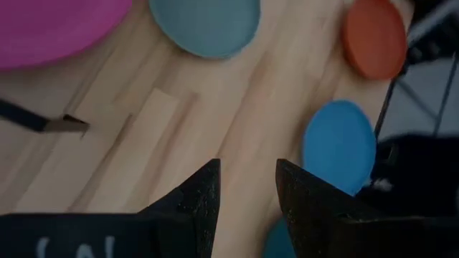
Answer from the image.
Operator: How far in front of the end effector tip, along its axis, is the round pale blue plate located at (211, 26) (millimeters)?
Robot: 311 mm
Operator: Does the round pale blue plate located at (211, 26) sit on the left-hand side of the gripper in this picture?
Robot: Yes
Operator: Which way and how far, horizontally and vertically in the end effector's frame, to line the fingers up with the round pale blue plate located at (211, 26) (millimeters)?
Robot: Left: 43 mm; up: 87 mm
